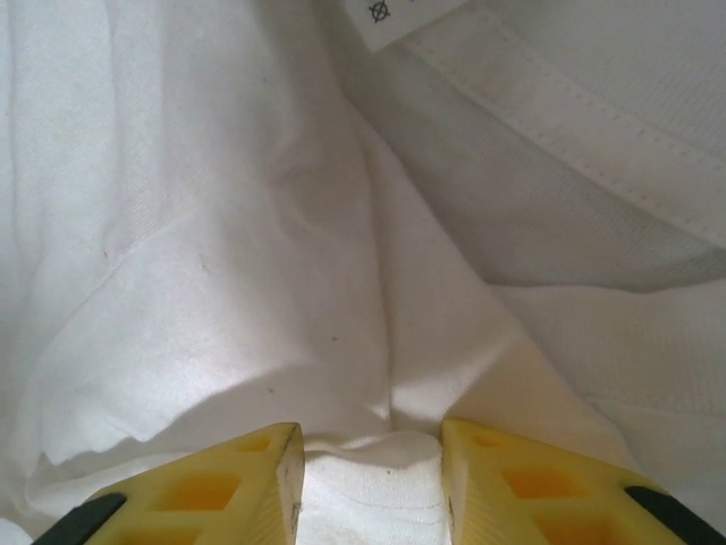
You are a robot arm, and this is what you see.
<question>Reading the photo row by row from the bottom, which of the white label at <403, 17> or the ribbed collar at <567, 102> would you reach first?</question>
<answer>the ribbed collar</answer>
<question>Split the photo with one vertical cut so the white label at <403, 17> and the ribbed collar at <567, 102> land in different parts: is the white label at <403, 17> in the right or left part?</question>
<answer>left</answer>
<question>Which has fewer pixel columns between it and the image's left edge: the white label at <403, 17> or the ribbed collar at <567, 102>?</question>
<answer>the white label</answer>
